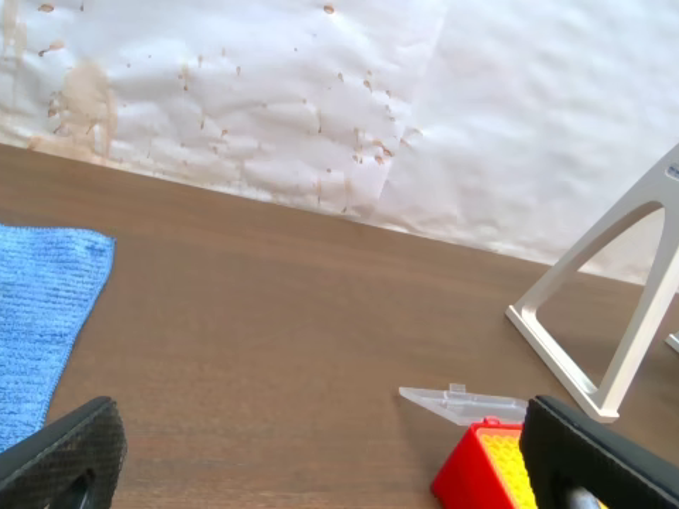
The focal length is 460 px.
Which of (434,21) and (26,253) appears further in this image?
(434,21)

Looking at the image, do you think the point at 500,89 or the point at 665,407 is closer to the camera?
the point at 665,407

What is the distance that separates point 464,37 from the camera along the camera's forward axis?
0.589 metres

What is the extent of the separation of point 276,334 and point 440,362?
161 mm

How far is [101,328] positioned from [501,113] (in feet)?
1.878

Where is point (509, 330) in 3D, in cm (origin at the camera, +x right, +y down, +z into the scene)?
(19.8, 8.8, 54.7)

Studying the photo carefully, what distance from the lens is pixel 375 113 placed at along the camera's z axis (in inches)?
23.84

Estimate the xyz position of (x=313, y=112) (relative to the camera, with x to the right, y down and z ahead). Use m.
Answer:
(-0.034, -0.181, 0.585)

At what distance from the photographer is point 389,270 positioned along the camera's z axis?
57.4 centimetres

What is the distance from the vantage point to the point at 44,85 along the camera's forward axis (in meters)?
0.500

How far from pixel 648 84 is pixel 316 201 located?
0.511 metres

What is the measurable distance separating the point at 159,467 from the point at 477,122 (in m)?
0.578

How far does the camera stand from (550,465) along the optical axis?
82 mm

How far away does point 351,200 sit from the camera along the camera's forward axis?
0.656 meters

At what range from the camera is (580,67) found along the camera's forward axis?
0.649 metres

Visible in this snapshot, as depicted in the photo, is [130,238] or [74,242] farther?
[130,238]

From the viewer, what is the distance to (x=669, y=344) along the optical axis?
0.667 m
